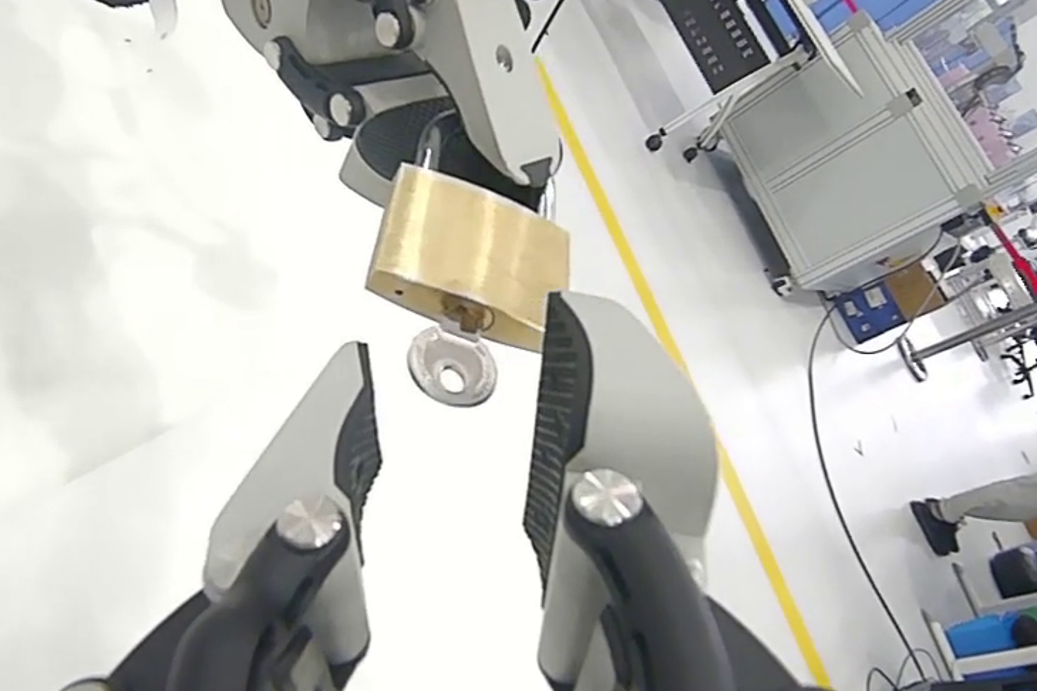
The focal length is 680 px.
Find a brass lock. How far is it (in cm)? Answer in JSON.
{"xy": [460, 253], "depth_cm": 14.5}
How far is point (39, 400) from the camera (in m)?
0.302
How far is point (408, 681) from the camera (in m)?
0.349
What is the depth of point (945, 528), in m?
2.912
